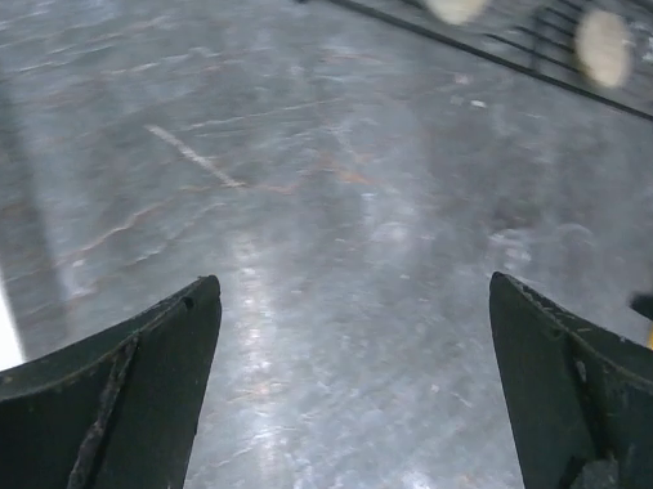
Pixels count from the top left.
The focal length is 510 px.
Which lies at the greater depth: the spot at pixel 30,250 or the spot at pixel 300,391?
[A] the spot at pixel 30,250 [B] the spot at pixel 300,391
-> B
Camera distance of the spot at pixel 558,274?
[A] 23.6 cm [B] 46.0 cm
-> B
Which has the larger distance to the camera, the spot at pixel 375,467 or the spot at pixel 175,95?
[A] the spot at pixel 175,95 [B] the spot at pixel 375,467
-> B
